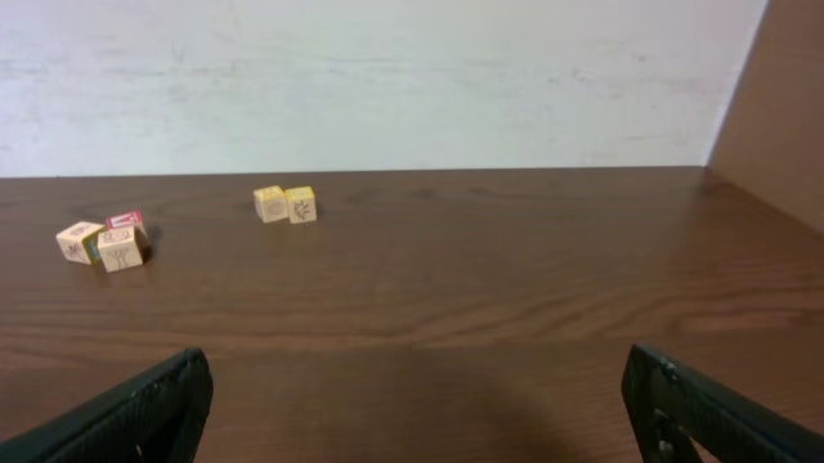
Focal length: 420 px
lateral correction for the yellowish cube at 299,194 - left by 12.3 cm
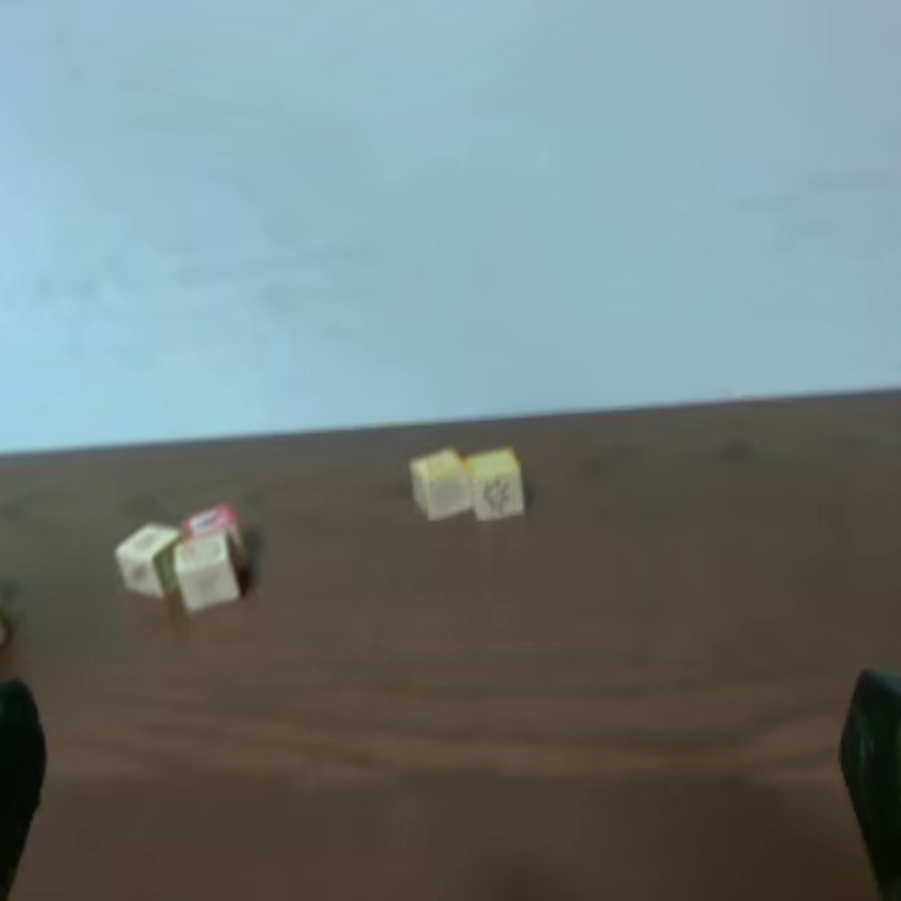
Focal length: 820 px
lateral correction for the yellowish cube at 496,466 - right by 4.0 cm
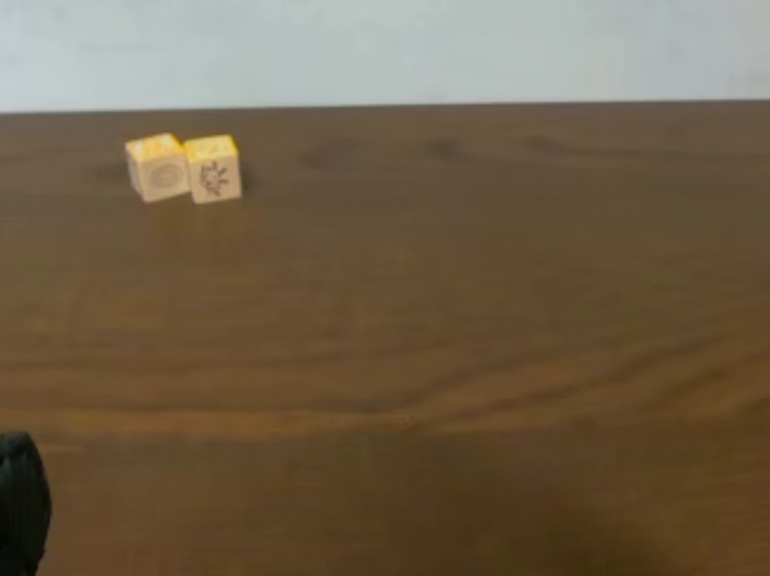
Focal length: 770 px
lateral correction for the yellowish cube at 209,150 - left by 12.3 cm
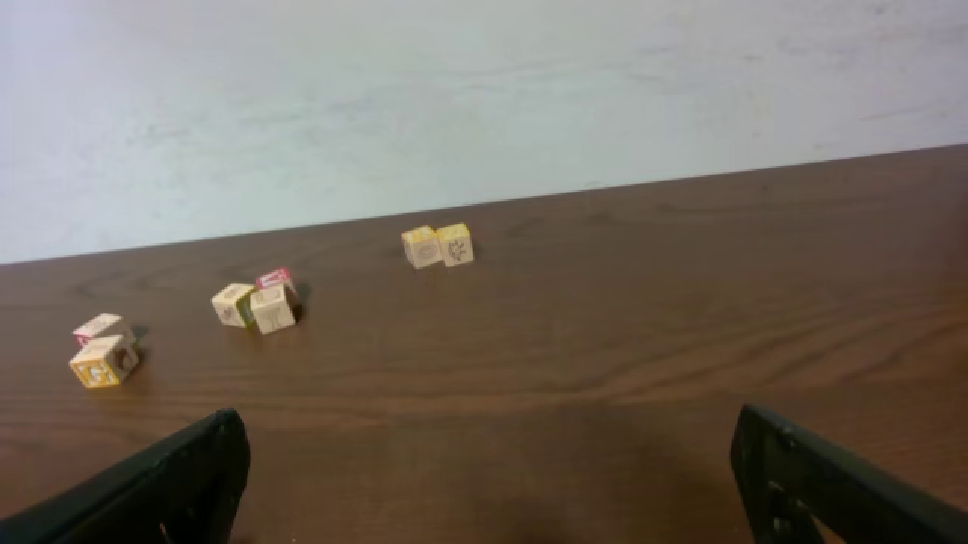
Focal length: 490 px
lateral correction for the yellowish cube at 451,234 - left by 3.0 cm
